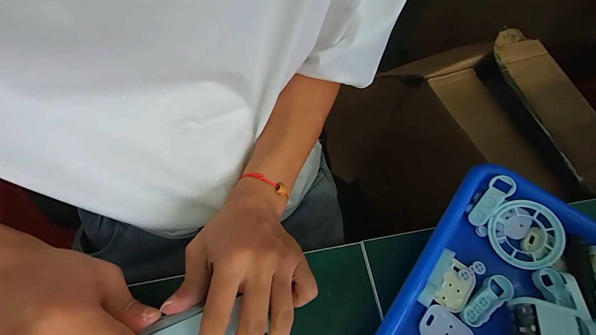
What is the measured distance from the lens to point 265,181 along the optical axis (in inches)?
9.89

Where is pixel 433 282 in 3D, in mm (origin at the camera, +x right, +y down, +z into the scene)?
(105, 89, 212)

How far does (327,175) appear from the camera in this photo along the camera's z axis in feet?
1.28

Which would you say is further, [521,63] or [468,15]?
[468,15]

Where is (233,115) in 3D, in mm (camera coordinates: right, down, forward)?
(-60, -48, 253)

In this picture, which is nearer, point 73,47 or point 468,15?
point 73,47

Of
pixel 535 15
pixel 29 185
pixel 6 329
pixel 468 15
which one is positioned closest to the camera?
pixel 6 329

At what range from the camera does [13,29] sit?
5.30 inches

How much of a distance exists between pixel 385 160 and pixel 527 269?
0.44m

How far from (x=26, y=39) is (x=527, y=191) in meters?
0.36

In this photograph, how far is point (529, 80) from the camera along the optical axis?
66.0cm

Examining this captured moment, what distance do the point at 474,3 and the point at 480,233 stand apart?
1.24 metres

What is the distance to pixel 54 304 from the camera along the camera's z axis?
0.15 m

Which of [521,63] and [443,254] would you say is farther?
[521,63]

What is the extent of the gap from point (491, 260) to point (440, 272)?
0.179 feet

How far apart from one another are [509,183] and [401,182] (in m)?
0.40

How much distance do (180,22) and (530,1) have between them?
1.12 m

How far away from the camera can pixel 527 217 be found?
0.24 m

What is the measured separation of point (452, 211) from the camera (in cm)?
22.9

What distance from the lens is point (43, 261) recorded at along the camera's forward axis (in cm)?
17.2

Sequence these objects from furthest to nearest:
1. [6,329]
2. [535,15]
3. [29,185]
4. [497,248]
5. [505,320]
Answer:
[535,15] → [497,248] → [505,320] → [29,185] → [6,329]

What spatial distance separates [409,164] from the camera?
23.85 inches

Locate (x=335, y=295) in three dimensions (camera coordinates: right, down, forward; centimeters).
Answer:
(3.1, 10.7, 22.8)
